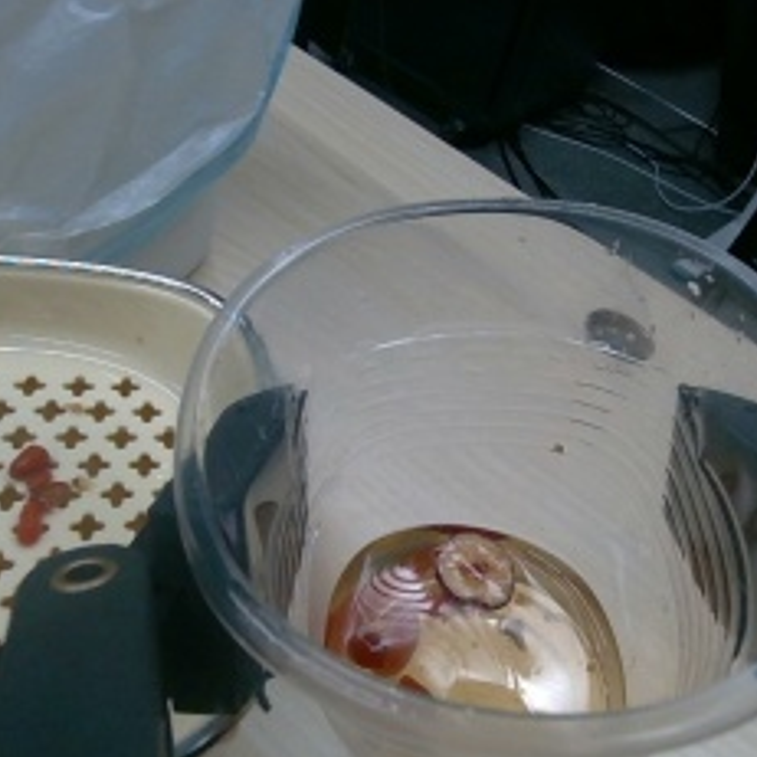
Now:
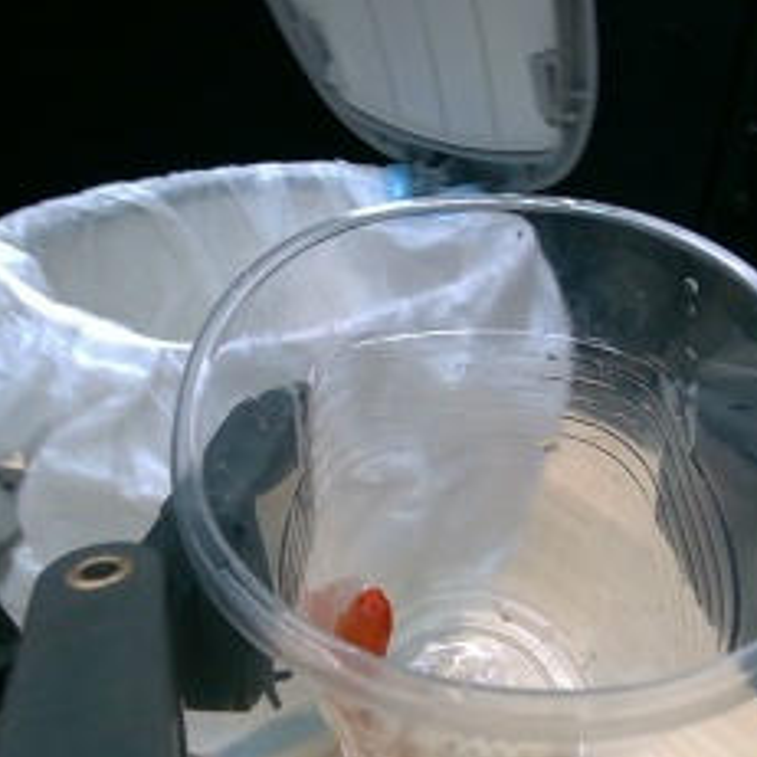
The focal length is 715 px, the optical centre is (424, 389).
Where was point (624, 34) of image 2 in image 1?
out of view
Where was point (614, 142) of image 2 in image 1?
out of view
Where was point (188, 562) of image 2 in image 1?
on the gripper
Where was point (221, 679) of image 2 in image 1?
on the gripper
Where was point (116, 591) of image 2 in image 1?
on the gripper
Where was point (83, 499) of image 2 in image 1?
out of view
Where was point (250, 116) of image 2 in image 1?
out of view
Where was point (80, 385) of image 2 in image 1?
out of view
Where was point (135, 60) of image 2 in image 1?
out of view
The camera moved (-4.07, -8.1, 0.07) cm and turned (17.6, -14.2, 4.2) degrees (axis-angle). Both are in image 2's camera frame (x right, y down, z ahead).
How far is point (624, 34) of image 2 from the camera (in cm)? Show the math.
In image 1: out of view, so can't triangulate
Depth by eye ≈ 162.1 cm
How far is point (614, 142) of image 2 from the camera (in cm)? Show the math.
In image 1: out of view, so can't triangulate
Depth by eye ≈ 174.3 cm
